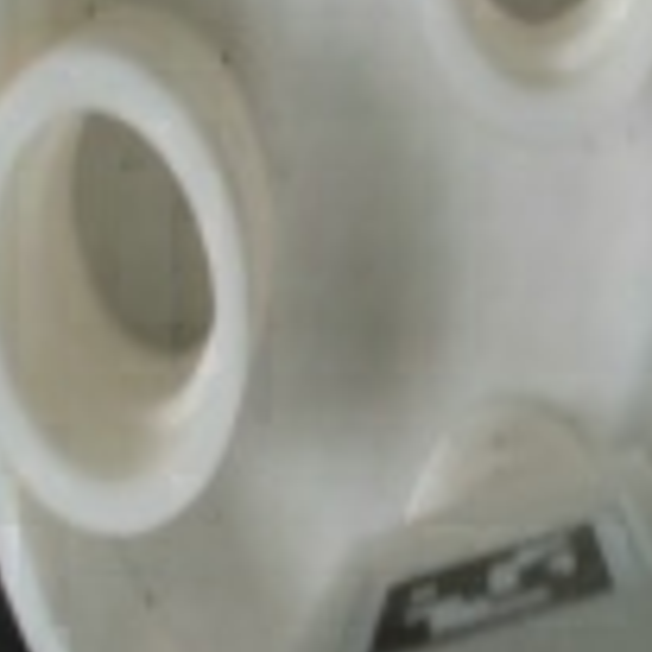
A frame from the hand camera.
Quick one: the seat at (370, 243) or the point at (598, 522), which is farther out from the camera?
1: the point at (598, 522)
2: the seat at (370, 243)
2: the seat at (370, 243)
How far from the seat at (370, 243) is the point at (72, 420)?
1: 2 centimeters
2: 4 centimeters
2: 4 centimeters
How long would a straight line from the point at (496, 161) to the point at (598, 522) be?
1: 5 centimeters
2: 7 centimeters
1: 5 centimeters
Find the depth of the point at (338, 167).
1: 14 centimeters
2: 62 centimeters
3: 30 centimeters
1: 14 centimeters
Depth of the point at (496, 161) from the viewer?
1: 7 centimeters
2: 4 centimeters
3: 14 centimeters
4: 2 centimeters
3: 14 centimeters
